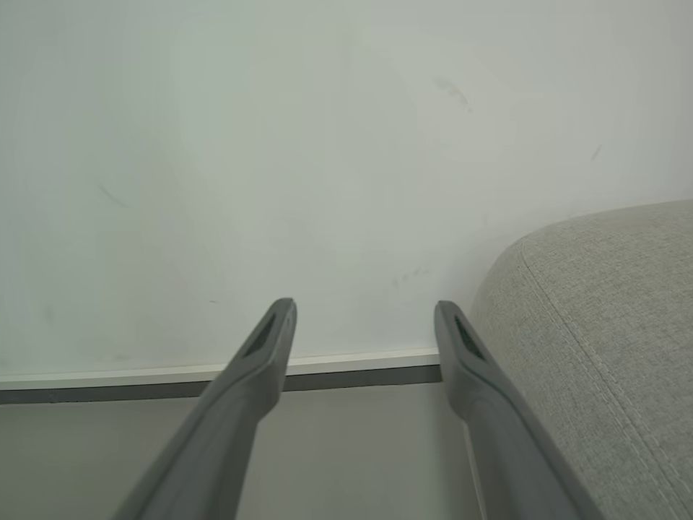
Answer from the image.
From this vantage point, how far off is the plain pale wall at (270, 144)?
16.3 inches

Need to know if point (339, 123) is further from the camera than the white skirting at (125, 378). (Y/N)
N

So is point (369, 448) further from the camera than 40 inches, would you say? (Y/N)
N

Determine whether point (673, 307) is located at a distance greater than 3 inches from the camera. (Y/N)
Y

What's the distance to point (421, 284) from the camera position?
19.2 inches

